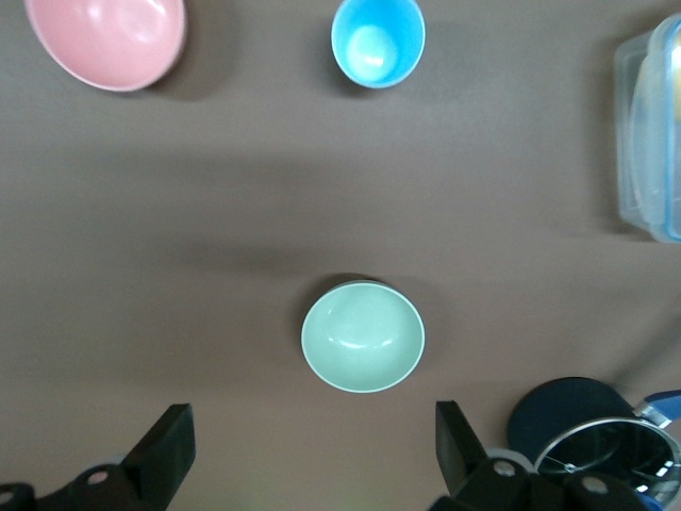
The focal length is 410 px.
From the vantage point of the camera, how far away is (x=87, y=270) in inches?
19.27

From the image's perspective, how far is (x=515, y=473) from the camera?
0.10 m

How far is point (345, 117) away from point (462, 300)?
25.0 cm

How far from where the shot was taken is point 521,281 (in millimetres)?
481

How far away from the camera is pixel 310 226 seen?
0.47 metres

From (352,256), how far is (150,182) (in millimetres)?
240

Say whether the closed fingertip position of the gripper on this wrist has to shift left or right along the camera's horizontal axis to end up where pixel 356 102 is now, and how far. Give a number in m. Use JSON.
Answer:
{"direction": "right", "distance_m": 0.025}

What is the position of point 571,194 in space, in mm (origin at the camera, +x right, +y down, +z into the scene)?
(251, -69, 449)

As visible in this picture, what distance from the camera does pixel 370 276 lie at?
1.592 ft

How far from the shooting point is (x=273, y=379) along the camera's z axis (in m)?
0.53

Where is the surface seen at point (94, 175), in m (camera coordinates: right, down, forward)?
(-0.277, -0.091, 0.453)

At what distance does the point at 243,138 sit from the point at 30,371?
42.1 cm

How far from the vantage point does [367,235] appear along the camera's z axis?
0.47 meters

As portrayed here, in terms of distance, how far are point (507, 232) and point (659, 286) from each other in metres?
0.20

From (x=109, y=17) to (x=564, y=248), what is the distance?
528 mm

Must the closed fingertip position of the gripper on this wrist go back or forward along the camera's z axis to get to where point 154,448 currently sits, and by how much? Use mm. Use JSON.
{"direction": "back", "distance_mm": 45}

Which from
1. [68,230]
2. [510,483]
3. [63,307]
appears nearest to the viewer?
[510,483]

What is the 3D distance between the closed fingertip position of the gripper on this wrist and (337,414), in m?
0.41

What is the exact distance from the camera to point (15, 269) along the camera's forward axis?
0.49 m

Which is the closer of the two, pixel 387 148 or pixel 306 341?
pixel 387 148

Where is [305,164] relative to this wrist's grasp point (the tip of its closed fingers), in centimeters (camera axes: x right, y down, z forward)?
(-3.0, -16.0, 28.1)

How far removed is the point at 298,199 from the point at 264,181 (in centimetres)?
4.2

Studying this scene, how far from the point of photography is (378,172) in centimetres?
44.6

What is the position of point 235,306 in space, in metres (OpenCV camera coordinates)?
(-0.131, 0.059, 0.500)

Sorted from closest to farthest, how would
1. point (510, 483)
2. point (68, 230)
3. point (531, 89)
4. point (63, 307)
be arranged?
point (510, 483) → point (531, 89) → point (68, 230) → point (63, 307)

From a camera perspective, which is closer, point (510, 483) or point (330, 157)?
point (510, 483)

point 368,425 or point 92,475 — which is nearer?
point 92,475
